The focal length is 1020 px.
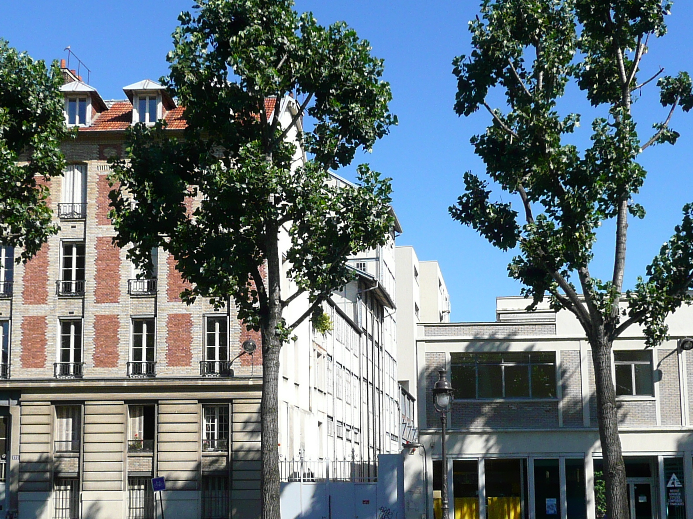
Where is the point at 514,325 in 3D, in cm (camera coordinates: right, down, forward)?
(590, 233, 3574)

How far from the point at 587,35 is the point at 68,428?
2309 cm

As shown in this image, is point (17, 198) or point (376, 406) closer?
point (17, 198)

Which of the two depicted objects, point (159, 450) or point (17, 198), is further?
point (159, 450)

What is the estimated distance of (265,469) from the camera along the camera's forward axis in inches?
1075

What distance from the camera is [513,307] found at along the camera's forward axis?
39.7m

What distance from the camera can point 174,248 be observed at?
28.0 m

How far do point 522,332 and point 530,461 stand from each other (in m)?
4.46

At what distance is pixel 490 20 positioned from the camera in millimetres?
27741

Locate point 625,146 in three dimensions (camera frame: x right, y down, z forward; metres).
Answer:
(7.22, -2.91, 26.68)

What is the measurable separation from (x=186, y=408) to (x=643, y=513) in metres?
16.6

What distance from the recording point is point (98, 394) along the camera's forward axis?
37.2 metres

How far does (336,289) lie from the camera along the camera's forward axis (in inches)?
1113

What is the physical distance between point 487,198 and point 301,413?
16.4 metres

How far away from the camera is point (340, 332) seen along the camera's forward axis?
172ft

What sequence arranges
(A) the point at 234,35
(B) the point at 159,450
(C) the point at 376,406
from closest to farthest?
1. (A) the point at 234,35
2. (B) the point at 159,450
3. (C) the point at 376,406

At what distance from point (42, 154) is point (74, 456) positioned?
44.0 feet

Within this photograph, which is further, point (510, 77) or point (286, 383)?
point (286, 383)

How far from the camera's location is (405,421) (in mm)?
63994

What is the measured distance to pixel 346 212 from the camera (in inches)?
1075

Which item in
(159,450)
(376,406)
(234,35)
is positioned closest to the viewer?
(234,35)

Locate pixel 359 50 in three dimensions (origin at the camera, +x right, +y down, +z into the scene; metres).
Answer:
(0.35, -5.62, 27.78)

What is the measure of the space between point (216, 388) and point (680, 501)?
16.7 metres
